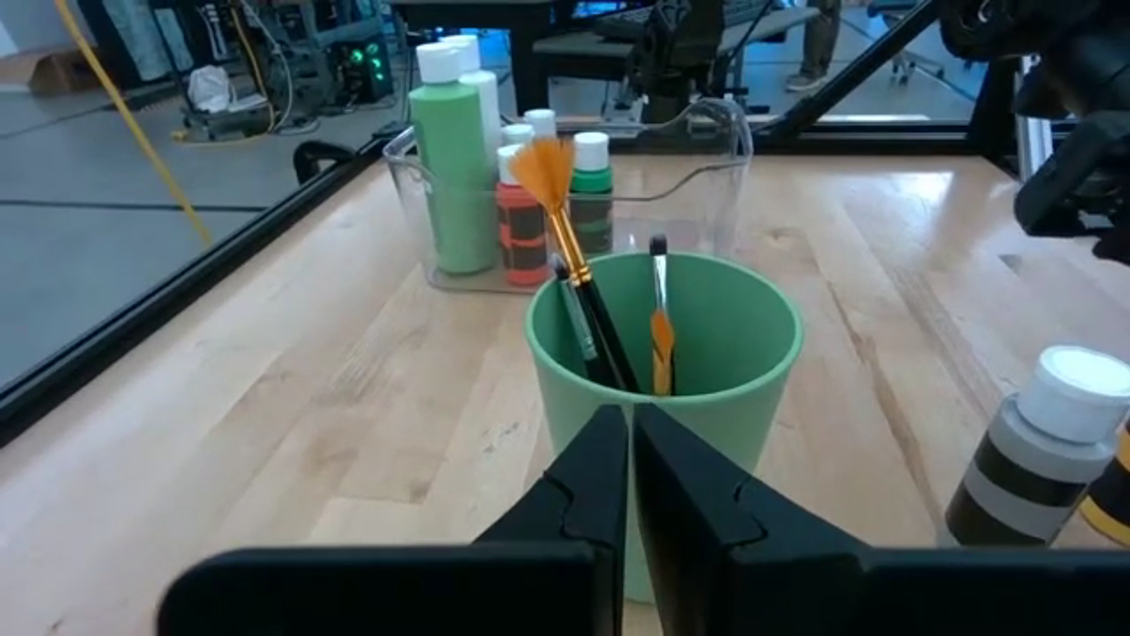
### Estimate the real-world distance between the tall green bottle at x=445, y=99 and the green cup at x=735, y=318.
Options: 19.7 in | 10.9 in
10.9 in

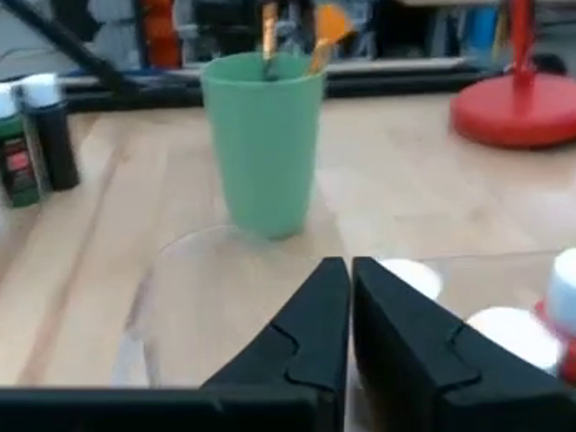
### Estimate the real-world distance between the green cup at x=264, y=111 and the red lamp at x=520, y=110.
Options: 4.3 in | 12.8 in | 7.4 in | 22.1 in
12.8 in

